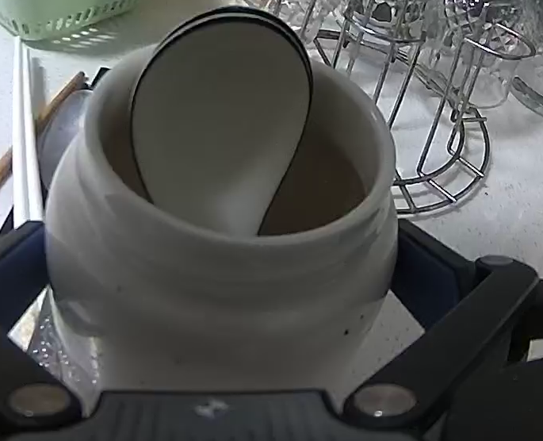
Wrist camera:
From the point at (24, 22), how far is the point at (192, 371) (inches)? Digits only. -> 10.8
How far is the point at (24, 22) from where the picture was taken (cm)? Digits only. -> 30.0
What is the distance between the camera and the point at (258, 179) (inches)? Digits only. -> 5.0
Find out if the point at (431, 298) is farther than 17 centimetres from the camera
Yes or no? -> No.
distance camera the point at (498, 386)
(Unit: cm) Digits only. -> 6.2
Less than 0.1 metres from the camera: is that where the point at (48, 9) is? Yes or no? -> No.
